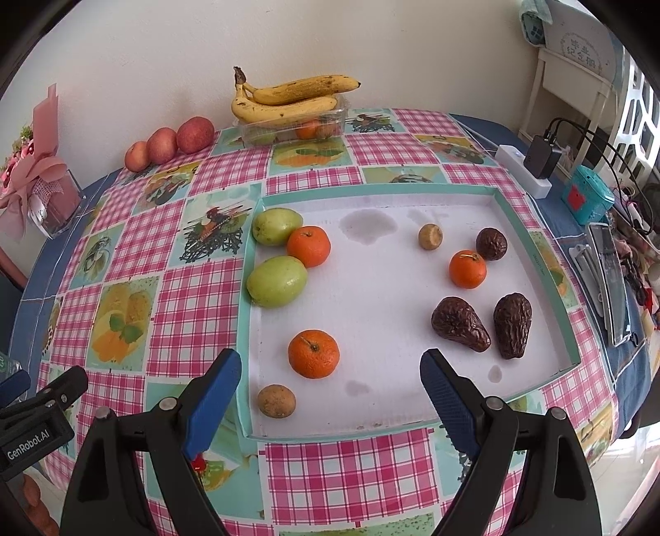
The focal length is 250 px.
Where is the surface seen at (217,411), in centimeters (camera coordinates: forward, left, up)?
(8.1, 4.2, -4.9)

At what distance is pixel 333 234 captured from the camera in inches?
10.05

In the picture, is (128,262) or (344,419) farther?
(128,262)

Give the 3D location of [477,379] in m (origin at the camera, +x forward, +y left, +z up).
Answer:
(0.171, -0.122, -0.078)

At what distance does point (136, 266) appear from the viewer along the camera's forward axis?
0.259 metres

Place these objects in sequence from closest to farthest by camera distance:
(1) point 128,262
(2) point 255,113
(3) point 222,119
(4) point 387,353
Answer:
(4) point 387,353, (1) point 128,262, (2) point 255,113, (3) point 222,119

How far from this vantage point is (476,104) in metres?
0.419

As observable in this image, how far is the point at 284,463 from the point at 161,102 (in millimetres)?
656

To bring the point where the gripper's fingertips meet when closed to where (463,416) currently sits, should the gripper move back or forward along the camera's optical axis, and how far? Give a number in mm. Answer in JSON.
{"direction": "back", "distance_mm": 62}

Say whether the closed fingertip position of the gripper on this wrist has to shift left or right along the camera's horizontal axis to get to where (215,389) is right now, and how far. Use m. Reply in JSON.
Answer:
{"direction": "left", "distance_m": 0.044}

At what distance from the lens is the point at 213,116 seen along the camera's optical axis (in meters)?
0.416

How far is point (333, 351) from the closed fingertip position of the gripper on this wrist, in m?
0.042

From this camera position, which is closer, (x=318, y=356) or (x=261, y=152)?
(x=318, y=356)

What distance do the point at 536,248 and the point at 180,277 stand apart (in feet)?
1.272

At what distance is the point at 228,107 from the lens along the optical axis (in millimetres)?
406

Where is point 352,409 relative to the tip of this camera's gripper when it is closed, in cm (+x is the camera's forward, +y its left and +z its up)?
(4.0, -1.7, -5.6)

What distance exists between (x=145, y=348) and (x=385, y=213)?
0.294m

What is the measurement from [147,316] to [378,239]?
0.850 ft

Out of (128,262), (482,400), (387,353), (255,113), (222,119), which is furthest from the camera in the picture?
(222,119)

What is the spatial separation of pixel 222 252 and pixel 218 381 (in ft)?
0.649

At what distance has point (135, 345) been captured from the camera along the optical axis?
0.203 m

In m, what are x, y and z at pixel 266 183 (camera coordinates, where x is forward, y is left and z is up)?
(0.307, 0.082, 0.131)

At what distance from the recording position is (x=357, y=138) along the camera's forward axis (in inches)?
14.48

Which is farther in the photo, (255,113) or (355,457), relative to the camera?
(255,113)

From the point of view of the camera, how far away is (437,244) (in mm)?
227

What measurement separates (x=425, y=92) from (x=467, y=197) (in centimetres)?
35.0

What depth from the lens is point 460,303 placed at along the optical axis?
0.572 feet
